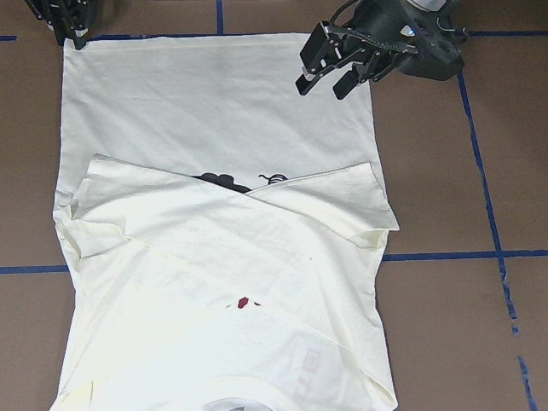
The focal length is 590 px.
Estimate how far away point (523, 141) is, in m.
0.94
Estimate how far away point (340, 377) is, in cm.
77.6
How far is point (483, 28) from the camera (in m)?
1.03
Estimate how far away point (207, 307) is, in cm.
80.6
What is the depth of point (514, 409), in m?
0.77
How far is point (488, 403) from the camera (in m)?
0.77
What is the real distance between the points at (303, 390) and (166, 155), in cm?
39.3
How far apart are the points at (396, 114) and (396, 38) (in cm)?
31.3
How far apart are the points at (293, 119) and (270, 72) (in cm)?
10.0
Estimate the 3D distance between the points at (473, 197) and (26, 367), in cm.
67.4
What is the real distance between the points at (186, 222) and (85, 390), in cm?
25.5
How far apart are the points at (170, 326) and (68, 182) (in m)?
0.27
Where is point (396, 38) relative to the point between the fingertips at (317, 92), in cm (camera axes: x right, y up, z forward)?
7.8, 4.1, -11.4
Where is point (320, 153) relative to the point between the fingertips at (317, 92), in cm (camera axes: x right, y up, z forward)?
1.9, -7.2, 14.8
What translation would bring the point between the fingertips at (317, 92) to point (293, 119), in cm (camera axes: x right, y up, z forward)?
-2.3, -1.7, 16.7
